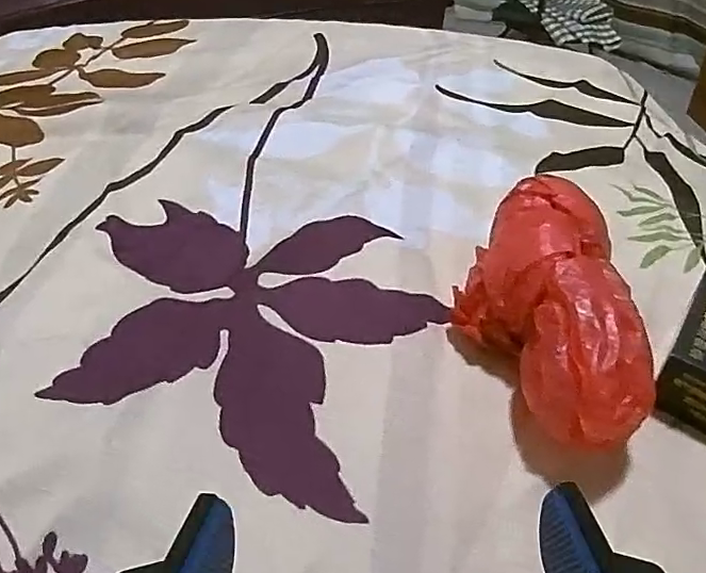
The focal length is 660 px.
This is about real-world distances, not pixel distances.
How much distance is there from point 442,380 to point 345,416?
3.2 centimetres

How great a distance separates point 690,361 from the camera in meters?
0.174

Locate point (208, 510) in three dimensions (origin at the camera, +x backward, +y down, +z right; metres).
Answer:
(-0.109, 0.039, -0.026)

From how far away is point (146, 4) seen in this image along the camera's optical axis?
1.427 m

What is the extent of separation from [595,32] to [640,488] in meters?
1.964

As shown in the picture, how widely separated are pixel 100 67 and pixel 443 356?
32.2cm

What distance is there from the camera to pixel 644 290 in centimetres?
22.9

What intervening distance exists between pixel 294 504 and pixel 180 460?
33 millimetres

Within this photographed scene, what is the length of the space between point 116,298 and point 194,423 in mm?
60

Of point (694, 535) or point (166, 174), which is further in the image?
point (166, 174)

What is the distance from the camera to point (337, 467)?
0.547ft

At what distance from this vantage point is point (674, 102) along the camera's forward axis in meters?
1.857

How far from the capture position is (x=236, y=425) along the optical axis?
0.573 feet

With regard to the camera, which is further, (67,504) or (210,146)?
(210,146)

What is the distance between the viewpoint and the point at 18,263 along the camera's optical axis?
22.0 centimetres

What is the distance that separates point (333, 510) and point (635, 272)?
152 millimetres

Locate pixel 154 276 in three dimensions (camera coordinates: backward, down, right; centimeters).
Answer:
(-21.7, -0.4, -6.8)

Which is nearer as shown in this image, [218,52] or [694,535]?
[694,535]

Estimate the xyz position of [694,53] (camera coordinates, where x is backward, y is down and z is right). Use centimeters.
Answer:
(-196.5, -84.2, 117.6)

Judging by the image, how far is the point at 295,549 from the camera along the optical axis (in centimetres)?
14.9

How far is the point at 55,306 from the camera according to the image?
0.205 metres

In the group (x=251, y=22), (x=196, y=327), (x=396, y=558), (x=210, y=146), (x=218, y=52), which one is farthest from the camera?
(x=251, y=22)

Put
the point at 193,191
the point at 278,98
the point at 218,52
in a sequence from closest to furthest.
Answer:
the point at 193,191, the point at 278,98, the point at 218,52
